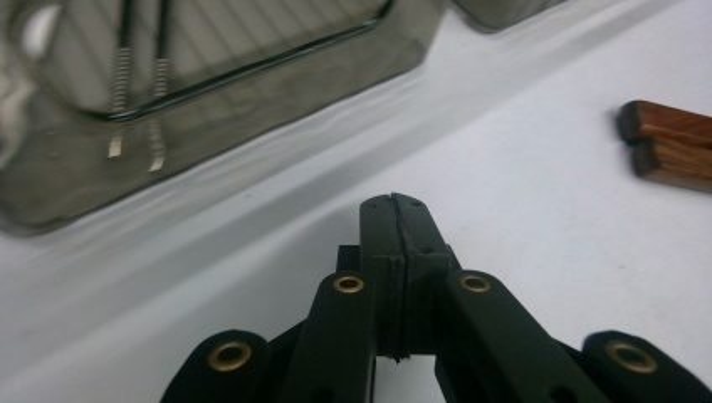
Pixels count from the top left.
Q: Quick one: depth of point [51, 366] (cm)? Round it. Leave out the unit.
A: 9
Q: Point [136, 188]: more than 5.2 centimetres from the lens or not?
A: yes
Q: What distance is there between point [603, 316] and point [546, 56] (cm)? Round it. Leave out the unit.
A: 11
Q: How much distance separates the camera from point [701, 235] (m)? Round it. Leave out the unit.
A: 0.14
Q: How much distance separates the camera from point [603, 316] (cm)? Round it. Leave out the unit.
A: 12
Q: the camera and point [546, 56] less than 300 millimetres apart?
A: yes
